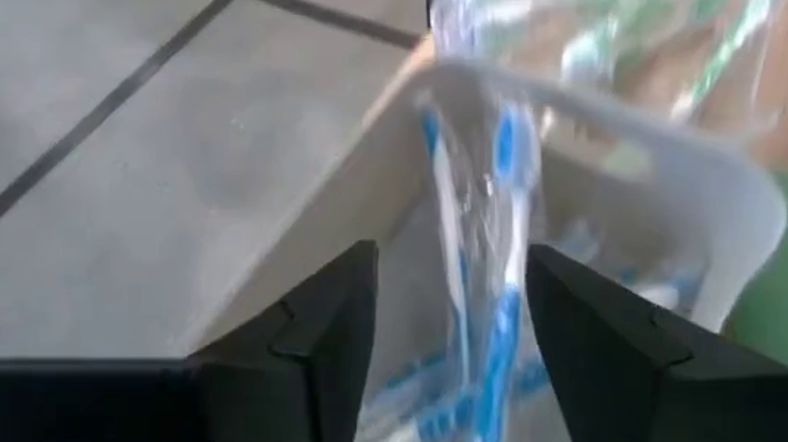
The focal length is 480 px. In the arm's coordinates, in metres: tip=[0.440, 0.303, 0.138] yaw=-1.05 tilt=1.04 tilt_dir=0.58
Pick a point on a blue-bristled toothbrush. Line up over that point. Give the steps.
Blue-bristled toothbrush: pixel (433, 125)
Going straight down, the gripper lands at: (463, 369)
Gap right in the picture ~ -0.005 m
Gap up in the picture ~ 0.085 m
Picture right, in the arm's axes = (cos(yaw), sin(yaw)) = (cos(-1.05), sin(-1.05)) = (0.498, -0.867)
Picture up, in the arm's axes = (-sin(yaw), cos(yaw)) = (0.867, 0.498)
Move = gap right * picture right + gap up * picture up = -0.005 * (0.498, -0.867) + 0.085 * (0.867, 0.498) = (0.071, 0.047) m
New position = tip + move = (0.440, 0.303) + (0.071, 0.047) = (0.511, 0.350) m
Length of the move = sqrt(0.071**2 + 0.047**2) = 0.085 m
Already lined up (within 0.02 m)? 0.085 >= 0.02, so no
